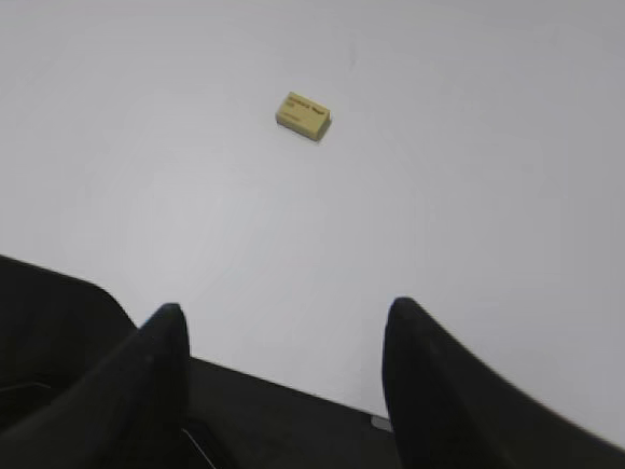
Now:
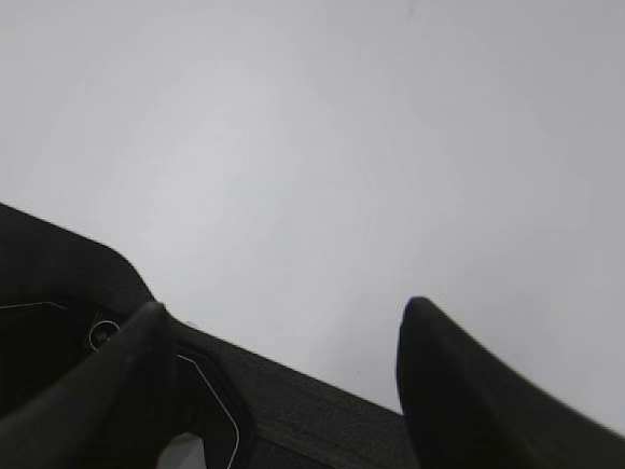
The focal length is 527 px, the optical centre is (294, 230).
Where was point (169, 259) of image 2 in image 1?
[147, 284]
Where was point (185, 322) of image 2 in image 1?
hidden
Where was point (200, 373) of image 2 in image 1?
[194, 441]
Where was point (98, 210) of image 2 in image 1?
[78, 246]
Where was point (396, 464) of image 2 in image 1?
out of view
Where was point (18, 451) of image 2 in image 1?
on the gripper
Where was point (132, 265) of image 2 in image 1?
[111, 293]
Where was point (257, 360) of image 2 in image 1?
[251, 425]
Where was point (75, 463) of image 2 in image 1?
on the gripper
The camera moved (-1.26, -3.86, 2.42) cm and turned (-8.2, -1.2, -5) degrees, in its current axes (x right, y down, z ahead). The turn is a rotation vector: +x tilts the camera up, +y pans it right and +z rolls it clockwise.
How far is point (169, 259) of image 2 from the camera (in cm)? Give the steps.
Match in image 1: (147, 284)
Lens distortion: small
Without the rotation = (147, 284) rotated by (8.2, 1.2, 5) degrees = (158, 196)
Parallax in y = 196 - 259 = -63 px
Pixels from centre = 196 - 230 = -34 px
Depth = (focal length × move down - pixels from centre × move ahead) / parallax = (527 × (-3.86) - (-34) × 2.42) / (-63) = (-2034.22 - (-82.28)) / (-63) = -1951.94 / (-63) = 31.0 cm
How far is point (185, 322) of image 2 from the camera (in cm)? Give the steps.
Match in image 1: hidden, so can't triangulate
Depth ≈ 30.3 cm
